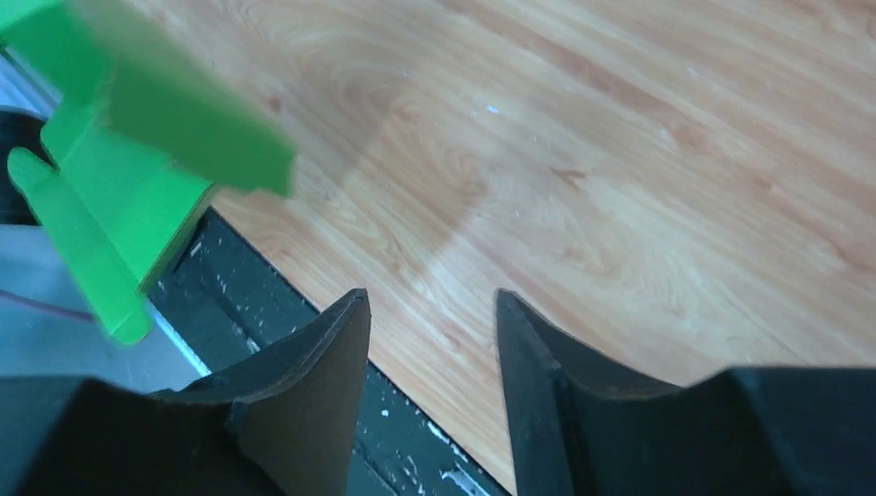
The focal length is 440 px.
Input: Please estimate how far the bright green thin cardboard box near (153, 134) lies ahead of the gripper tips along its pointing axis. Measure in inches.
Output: Only counting the approach direction, the bright green thin cardboard box near (153, 134) is forward of the fingertip plane by 1.1 in.
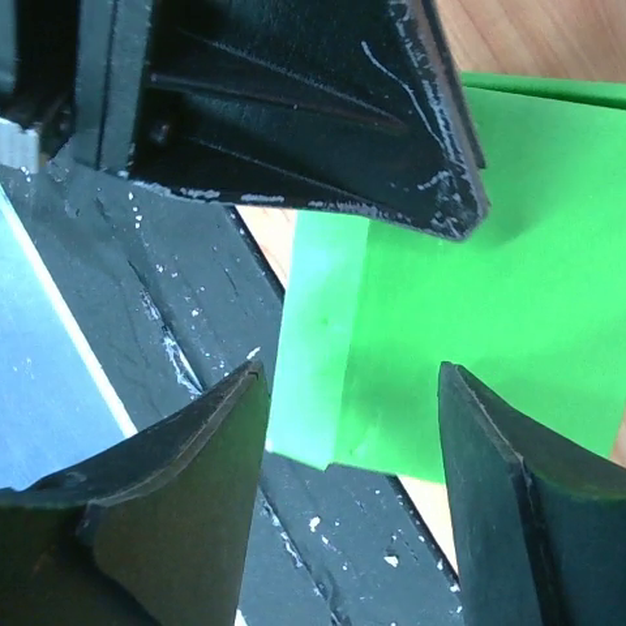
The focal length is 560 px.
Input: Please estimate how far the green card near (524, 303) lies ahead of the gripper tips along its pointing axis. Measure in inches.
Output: Only counting the approach direction, the green card near (524, 303) is forward of the fingertip plane by 0.7 in.
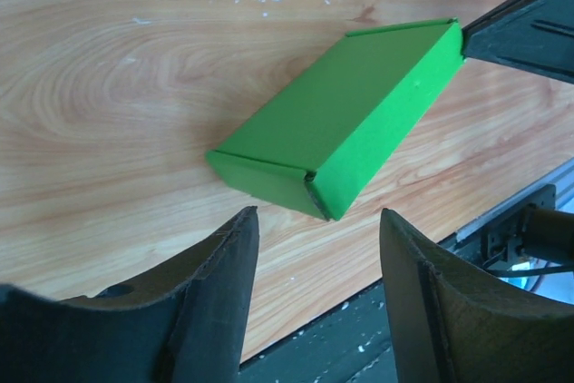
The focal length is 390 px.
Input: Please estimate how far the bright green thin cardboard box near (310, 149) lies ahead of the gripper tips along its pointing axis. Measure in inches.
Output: Only counting the approach direction, the bright green thin cardboard box near (310, 149) is forward of the fingertip plane by 1.2 in.
